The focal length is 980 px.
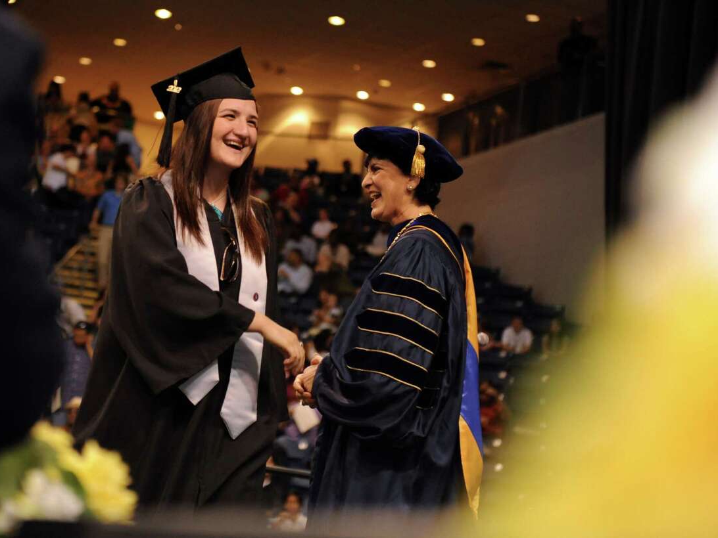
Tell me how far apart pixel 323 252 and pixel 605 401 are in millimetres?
12332

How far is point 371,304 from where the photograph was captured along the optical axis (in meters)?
3.09

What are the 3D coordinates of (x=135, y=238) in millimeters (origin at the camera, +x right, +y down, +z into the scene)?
(-688, -93, 3019)

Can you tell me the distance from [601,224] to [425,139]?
1131 cm

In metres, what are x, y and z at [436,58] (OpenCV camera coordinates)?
(1.38, -3.77, 17.46)

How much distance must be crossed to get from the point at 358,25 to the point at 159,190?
44.2ft

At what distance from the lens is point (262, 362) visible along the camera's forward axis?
3.19m

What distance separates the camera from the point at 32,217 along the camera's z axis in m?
0.89

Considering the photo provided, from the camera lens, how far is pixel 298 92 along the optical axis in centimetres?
2159

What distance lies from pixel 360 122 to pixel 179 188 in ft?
62.9

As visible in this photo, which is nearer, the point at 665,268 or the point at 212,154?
the point at 212,154

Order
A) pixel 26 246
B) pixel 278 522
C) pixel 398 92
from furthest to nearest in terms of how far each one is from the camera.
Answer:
pixel 398 92
pixel 278 522
pixel 26 246

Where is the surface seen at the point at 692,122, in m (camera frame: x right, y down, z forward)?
(2.16, -0.95, 6.32)

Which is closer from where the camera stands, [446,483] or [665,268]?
[446,483]

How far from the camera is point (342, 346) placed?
10.2 ft

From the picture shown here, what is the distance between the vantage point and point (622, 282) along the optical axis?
284 inches

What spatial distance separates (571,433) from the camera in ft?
3.89

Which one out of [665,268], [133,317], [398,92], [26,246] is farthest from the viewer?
[398,92]

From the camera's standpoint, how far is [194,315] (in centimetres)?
294

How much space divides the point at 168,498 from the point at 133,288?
0.65 m

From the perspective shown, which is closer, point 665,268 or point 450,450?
point 450,450

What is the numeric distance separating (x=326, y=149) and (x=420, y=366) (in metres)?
20.2

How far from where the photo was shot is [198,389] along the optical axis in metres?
3.00
